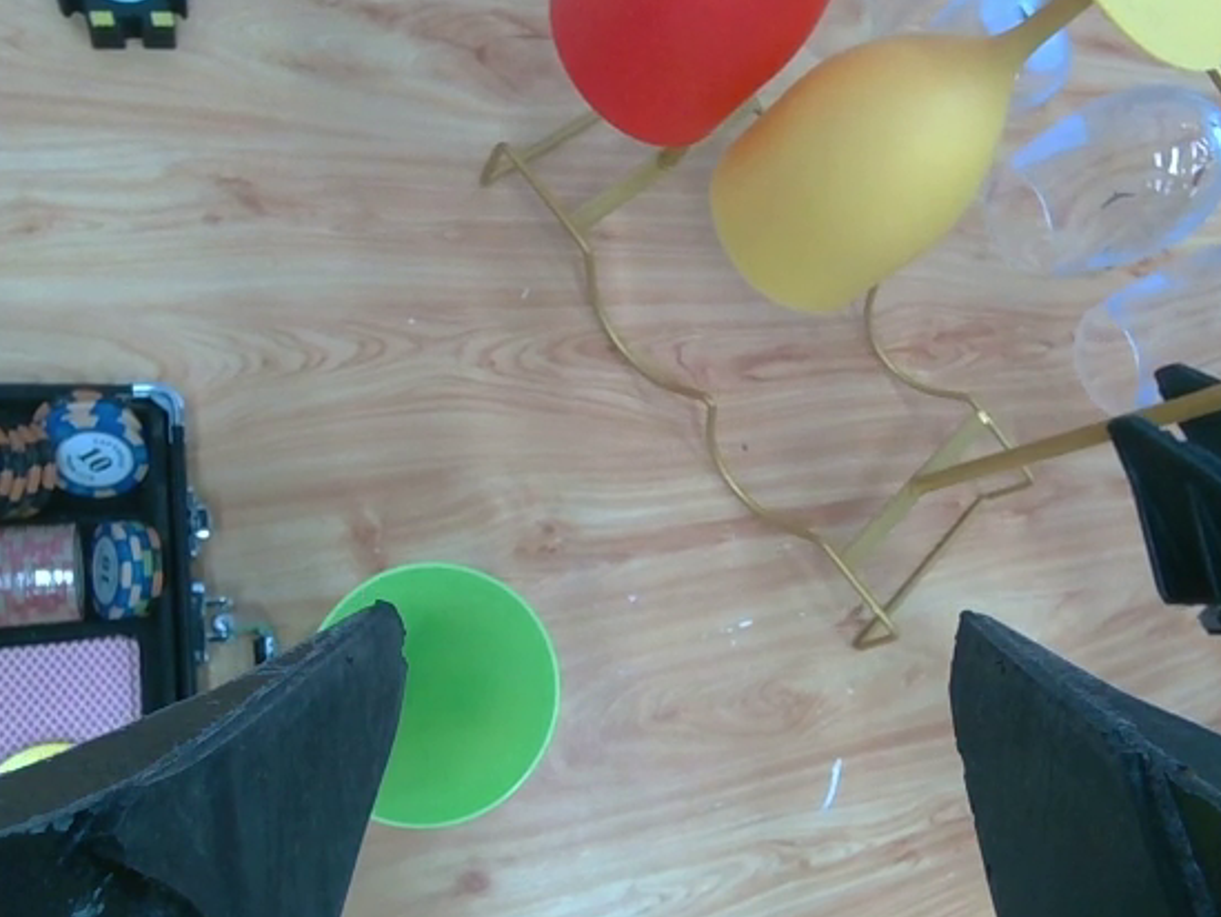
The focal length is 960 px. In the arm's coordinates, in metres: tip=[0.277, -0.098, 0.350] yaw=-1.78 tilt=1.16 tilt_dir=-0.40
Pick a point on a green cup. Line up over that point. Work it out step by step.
Green cup: pixel (478, 727)
Where the gripper would land: (376, 701)
Offset right in the picture ≈ 0.017 m
Offset up in the picture ≈ -0.013 m
Picture right, in the arm's axes = (cos(yaw), sin(yaw)) = (cos(-1.78), sin(-1.78)) = (-0.208, -0.978)
Picture up, in the arm's axes = (-sin(yaw), cos(yaw)) = (0.978, -0.208)
Move = offset right × picture right + offset up × picture up = 0.017 × (-0.208, -0.978) + (-0.013) × (0.978, -0.208) = (-0.016, -0.014) m
Target = tip + move = (0.277, -0.098) + (-0.016, -0.014) = (0.261, -0.112) m
Distance to move = √((-0.016)² + (-0.014)²) = 0.021 m
Already lined up (within 0.02 m)? 0.021 ≥ 0.02, so no
